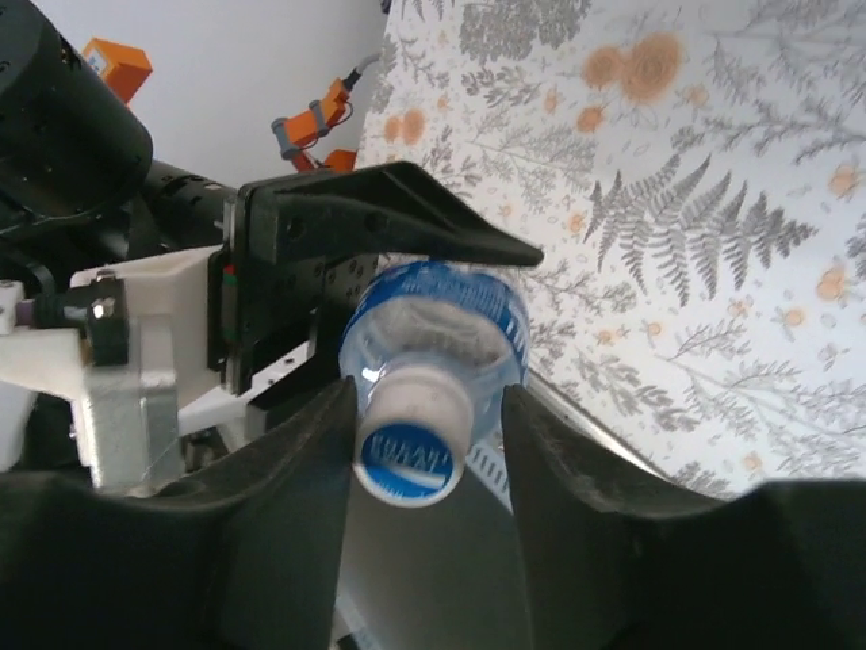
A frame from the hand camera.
Horizontally, the floral table cover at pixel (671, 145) is offset from the gripper to the right.
The distance from the camera to the white cap is 5 in.
